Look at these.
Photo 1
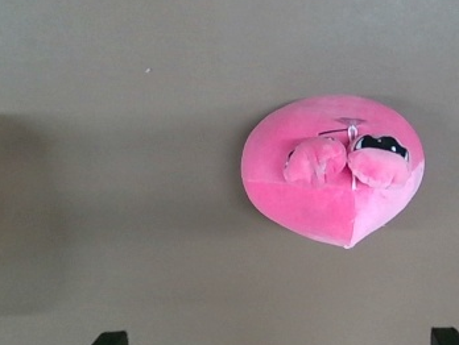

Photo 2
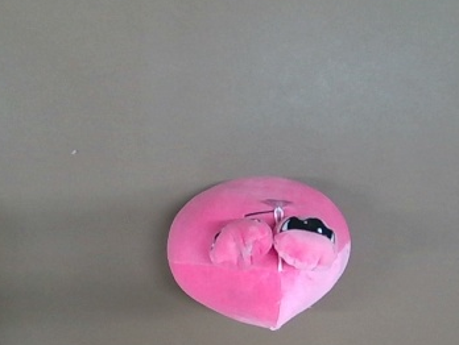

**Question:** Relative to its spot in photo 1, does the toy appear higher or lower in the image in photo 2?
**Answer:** lower

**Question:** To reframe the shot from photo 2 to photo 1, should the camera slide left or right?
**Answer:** left

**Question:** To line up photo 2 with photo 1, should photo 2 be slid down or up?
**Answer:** up

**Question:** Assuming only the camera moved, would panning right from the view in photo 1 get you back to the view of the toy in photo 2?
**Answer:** yes

